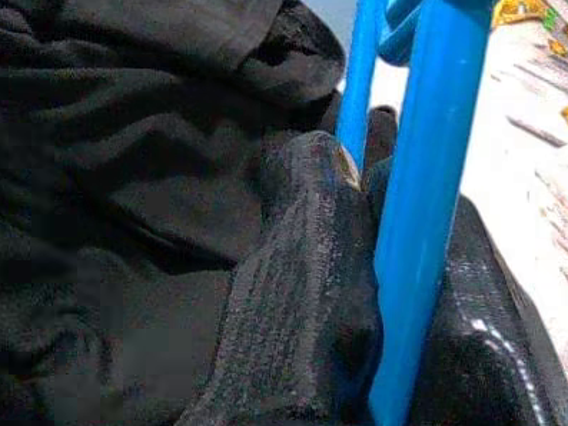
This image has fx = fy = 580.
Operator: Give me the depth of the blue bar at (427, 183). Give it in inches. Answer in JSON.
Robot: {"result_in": 2.3}
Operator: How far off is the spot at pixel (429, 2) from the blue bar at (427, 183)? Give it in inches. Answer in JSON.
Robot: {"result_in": 0.8}
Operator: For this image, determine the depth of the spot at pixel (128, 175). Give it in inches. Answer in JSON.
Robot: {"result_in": 10.7}
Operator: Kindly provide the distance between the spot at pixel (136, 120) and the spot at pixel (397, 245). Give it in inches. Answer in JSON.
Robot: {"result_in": 8.9}
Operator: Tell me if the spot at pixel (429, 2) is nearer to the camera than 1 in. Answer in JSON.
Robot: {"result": false}
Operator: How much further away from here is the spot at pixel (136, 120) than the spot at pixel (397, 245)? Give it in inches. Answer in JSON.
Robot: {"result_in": 8.1}
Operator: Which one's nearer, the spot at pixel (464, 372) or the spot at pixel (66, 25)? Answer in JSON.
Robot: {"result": "spot at pixel (464, 372)"}
